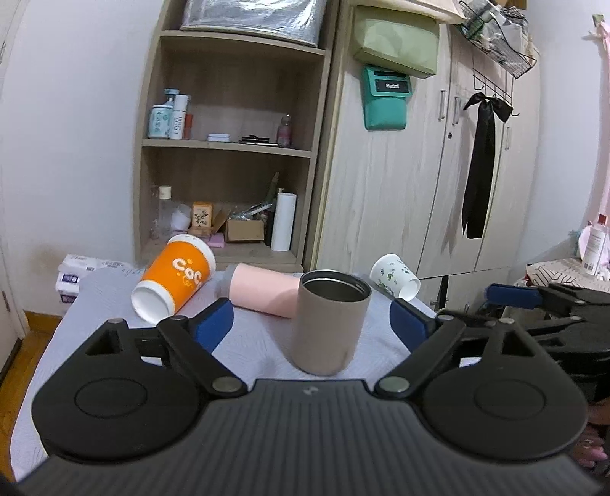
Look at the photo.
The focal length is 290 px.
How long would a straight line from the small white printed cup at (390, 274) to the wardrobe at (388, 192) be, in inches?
14.6 inches.
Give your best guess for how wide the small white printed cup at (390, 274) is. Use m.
0.060 meters.
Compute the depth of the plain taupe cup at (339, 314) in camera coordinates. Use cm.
26.1 centimeters.
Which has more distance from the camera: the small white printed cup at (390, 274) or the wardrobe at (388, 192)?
The wardrobe.
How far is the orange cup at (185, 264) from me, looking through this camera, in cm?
36.5 centimeters.
